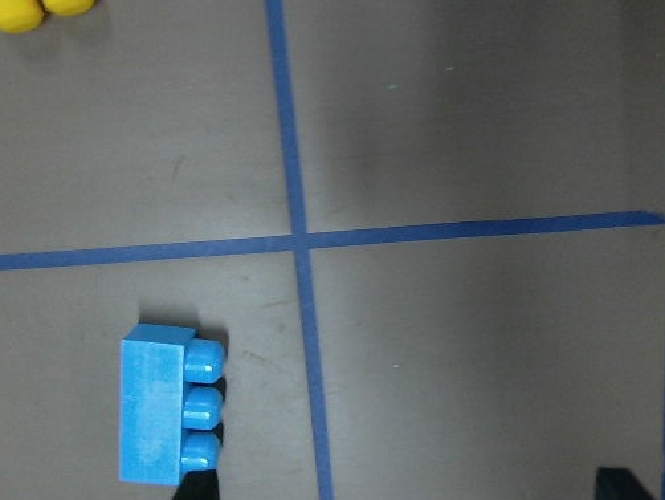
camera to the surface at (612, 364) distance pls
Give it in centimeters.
~39.0 centimeters.
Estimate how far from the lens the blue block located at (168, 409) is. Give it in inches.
~14.8 inches.
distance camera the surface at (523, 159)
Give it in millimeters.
~360 millimeters.
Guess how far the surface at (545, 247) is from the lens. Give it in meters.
~0.373 meters.
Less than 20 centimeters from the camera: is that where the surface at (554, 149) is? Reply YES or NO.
NO.
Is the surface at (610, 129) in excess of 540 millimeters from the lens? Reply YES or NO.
NO.
